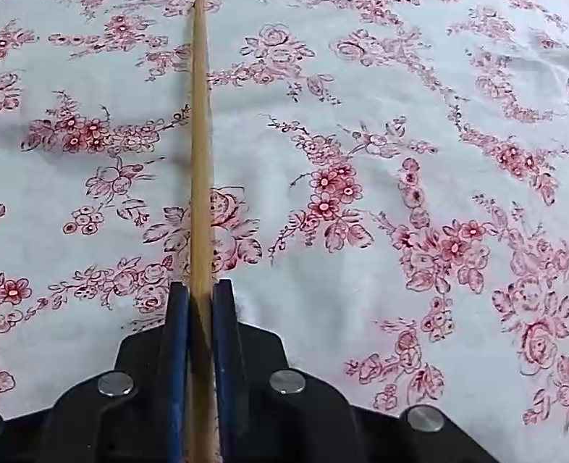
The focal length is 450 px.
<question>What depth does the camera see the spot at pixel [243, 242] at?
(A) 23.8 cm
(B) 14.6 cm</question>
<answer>B</answer>
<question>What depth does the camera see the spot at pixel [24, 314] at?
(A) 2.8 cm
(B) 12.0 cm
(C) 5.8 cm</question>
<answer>B</answer>
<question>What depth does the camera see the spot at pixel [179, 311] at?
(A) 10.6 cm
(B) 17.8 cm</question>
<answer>A</answer>
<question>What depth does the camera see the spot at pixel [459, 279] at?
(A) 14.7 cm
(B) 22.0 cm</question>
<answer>A</answer>
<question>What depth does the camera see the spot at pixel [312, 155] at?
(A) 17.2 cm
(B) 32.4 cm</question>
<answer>A</answer>
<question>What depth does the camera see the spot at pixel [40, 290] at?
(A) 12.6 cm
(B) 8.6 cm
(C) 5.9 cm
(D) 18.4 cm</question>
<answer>A</answer>
